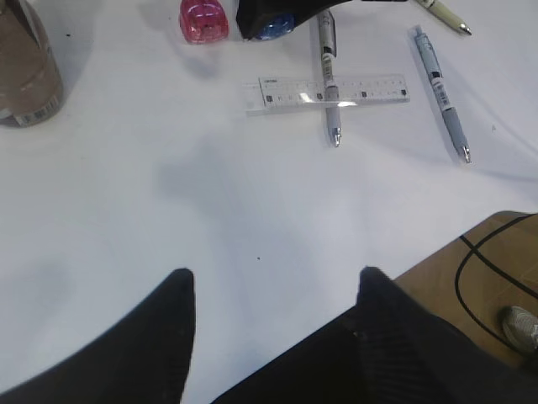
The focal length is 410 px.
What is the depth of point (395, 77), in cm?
40.7
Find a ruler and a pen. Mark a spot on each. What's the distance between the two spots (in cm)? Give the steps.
Ruler: at (275, 94), depth ≈ 34.5 cm
Pen: at (424, 46), depth ≈ 42.2 cm
Gap across the image ≈ 16.6 cm
Depth gap = 42.2 − 34.5 = 7.7 cm
Total distance = √(gap across the image² + depth gap²) = √(16.6² + 7.7²) = 18.3 cm
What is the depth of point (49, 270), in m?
0.28
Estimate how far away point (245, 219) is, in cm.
32.7
